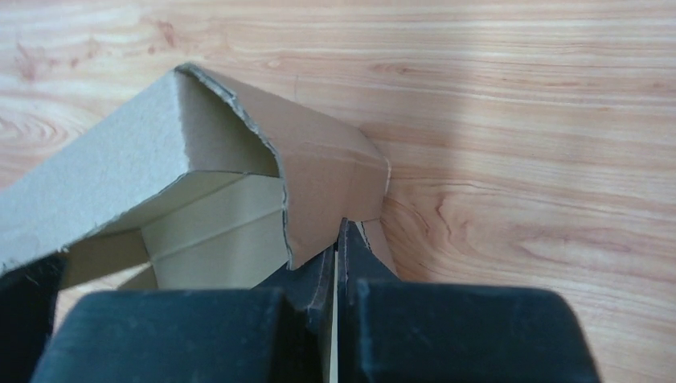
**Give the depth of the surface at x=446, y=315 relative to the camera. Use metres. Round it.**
0.03 m.

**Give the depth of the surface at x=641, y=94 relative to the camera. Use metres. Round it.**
0.16 m.

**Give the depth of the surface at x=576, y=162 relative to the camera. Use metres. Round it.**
0.17 m.

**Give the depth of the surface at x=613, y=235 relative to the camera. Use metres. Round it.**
0.16 m.

